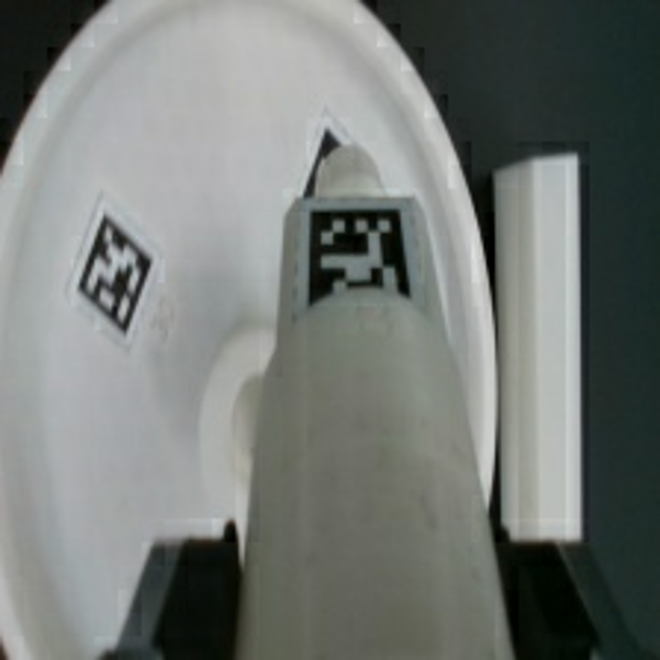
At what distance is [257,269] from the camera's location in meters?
0.191

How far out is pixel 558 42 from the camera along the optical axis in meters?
0.217

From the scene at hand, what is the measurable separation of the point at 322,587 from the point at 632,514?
23.6cm

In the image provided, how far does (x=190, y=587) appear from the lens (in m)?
0.075

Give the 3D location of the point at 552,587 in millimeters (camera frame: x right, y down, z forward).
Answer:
(35, 24, 76)

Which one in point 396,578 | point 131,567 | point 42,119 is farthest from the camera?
point 131,567

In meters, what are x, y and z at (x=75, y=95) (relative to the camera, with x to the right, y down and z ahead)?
(-0.094, -0.046, 0.169)

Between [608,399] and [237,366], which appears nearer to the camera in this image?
[237,366]

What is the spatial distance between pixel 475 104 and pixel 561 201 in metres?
0.044

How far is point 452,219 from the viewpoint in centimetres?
20.2

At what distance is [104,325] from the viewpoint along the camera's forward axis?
0.181m

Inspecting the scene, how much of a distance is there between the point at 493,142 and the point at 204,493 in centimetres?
15.4

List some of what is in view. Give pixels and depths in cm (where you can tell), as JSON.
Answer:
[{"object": "disc", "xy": [178, 207], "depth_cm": 18.3}, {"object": "leg", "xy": [360, 413]}]

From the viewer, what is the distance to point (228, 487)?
0.191m

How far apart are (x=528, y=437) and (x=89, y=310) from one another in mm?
182

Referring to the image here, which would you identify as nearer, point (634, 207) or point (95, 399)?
point (95, 399)

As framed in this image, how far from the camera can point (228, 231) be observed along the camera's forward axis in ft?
0.615

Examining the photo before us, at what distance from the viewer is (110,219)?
0.179 metres
